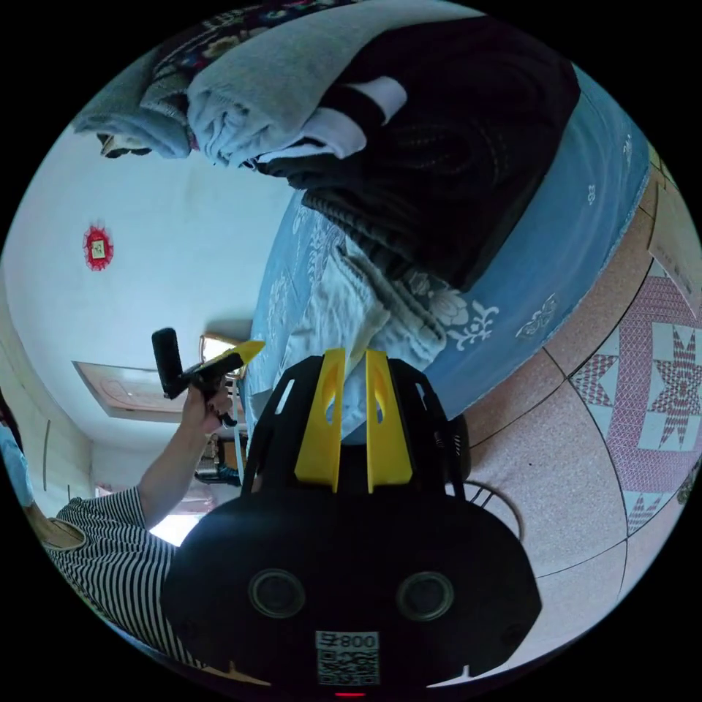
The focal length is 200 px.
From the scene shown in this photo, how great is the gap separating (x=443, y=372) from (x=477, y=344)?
0.202 feet

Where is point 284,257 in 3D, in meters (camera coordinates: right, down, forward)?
(-0.314, -0.446, 0.830)

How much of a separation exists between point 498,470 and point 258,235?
1714 mm

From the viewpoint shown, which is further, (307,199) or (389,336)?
(307,199)

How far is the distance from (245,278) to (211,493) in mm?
3672

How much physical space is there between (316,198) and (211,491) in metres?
4.269

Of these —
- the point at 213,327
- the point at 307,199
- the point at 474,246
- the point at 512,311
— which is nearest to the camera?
the point at 474,246

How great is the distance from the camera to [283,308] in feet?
2.454

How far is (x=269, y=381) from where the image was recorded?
0.863m

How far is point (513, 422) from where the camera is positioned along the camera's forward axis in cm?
62.3

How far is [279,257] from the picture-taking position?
91.3 centimetres

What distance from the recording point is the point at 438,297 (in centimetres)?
21.6

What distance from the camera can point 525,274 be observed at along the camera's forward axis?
0.176 metres

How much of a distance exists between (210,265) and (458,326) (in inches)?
55.96

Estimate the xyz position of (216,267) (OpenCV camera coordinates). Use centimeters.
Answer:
(-87.7, -56.6, 106.1)

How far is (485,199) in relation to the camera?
3.94 inches

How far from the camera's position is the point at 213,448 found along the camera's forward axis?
96.38 inches

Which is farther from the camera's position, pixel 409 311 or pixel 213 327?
pixel 213 327

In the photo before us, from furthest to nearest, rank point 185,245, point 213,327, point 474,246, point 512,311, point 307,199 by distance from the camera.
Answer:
point 213,327
point 185,245
point 307,199
point 512,311
point 474,246

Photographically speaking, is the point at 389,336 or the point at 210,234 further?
the point at 210,234

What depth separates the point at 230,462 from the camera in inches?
100.87

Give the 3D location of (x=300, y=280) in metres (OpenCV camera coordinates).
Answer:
(-0.171, -0.238, 0.606)

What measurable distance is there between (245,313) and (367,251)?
1459mm
